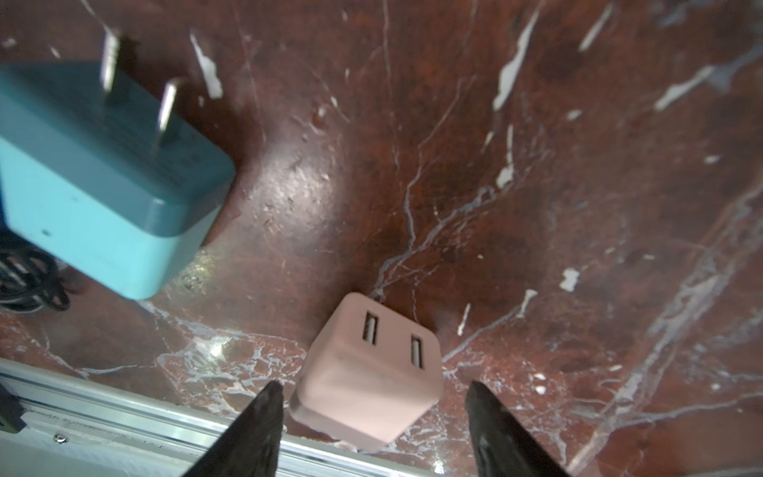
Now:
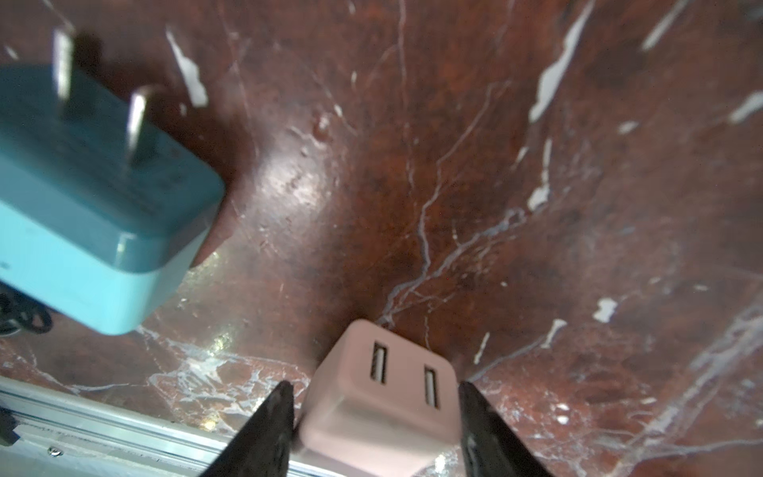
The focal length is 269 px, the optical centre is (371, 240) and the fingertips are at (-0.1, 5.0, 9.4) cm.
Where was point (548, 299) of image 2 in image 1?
[519, 270]
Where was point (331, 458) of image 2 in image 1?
[327, 417]
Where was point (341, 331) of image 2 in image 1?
[337, 304]
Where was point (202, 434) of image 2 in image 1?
[205, 417]
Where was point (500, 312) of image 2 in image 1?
[478, 284]
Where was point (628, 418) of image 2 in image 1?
[598, 386]
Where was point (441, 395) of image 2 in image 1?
[426, 359]
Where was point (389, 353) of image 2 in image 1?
[380, 321]
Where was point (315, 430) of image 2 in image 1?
[314, 387]
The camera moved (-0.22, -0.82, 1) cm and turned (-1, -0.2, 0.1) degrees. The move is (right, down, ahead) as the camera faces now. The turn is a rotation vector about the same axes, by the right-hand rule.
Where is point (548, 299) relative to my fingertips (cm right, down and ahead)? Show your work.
Same point in image 1: (519, 270)
Lens distortion: small
Corrected for the turn = (519, 270) rotated by (1, 0.2, -0.1) degrees = (520, 265)
Disparity in y = 265 - 299 = -34 px
Pixels from centre = 265 - 240 = 25 px
Depth = (focal length · move down - pixels from centre · move ahead) / disparity = (269 · (-0.82) - 25 · 1) / (-34) = (-220.58 - 25) / (-34) = -245.58 / (-34) = 7.2 cm
Right of the camera = (x - centre x) · depth / focal length = (548 - 371) · 7.2 / 269 = 4.7 cm
Down from the camera = (y - centre y) · depth / focal length = (299 - 240) · 7.2 / 269 = 1.6 cm
Offset = (right, down, depth) - fingertips = (4.7, 1.6, 7.2) - (-0.1, 5.0, 9.4) = (4.8, -3.4, -2.2) cm
If I closed now, would that point be between the fingertips? no
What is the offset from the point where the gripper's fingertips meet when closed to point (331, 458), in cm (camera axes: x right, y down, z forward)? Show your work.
Same point in image 1: (327, 417)
Lens distortion: small
Corrected for the turn = (327, 417) rotated by (1, 0.2, -0.1) degrees = (329, 410)
Disparity in y = 410 - 458 = -48 px
Pixels from centre = 410 - 240 = 170 px
Depth = (focal length · move down - pixels from centre · move ahead) / disparity = (269 · (-0.82) - 170 · 1) / (-48) = (-220.58 - 170) / (-48) = -390.58 / (-48) = 8.1 cm
Right of the camera ≈ -1.2 cm
Down from the camera ≈ 6.2 cm
Offset = (right, down, depth) - fingertips = (-1.2, 6.2, 8.1) - (-0.1, 5.0, 9.4) = (-1.1, 1.2, -1.3) cm
If I closed now, would that point be between the fingertips? yes
